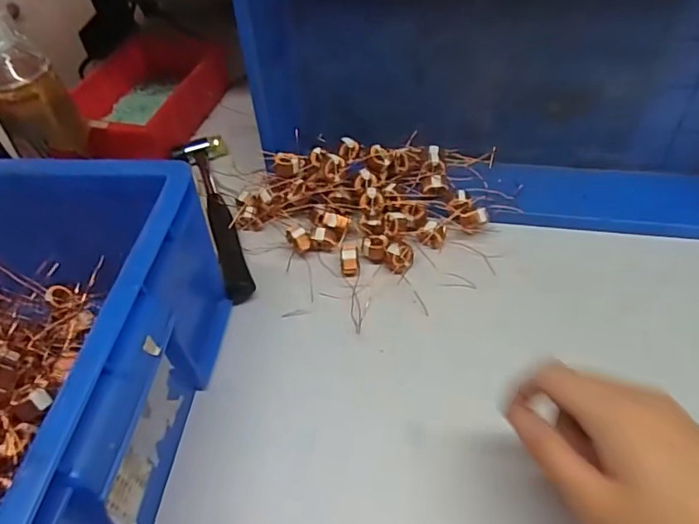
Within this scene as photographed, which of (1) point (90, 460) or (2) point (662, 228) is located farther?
(2) point (662, 228)

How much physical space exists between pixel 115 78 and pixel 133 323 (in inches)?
19.33

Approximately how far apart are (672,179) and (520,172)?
13.9 centimetres

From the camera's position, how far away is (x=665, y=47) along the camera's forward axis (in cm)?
40.9

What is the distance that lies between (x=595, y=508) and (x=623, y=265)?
27.9 centimetres

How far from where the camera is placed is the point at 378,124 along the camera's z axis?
1.753ft

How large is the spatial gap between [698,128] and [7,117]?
2.013ft

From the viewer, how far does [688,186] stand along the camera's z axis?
0.470m

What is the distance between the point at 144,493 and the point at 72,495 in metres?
0.104

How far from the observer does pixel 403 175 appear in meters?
0.485

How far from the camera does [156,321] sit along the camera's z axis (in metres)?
0.283

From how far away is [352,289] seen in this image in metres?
0.438

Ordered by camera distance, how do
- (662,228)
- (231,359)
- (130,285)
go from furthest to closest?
1. (662,228)
2. (231,359)
3. (130,285)

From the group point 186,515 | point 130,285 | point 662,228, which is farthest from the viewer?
point 662,228

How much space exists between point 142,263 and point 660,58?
42.7cm

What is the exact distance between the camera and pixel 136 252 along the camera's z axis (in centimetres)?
28.9

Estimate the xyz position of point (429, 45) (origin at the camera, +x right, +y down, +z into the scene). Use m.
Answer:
(0.075, -0.203, 0.476)

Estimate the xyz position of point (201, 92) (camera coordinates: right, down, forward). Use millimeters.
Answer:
(-172, -198, 592)

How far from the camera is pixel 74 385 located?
231mm

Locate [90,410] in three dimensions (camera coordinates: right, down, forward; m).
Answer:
(-0.119, 0.068, 0.234)

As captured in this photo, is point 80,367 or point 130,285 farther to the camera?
point 130,285

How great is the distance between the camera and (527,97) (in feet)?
1.526

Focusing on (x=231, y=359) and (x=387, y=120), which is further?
(x=387, y=120)
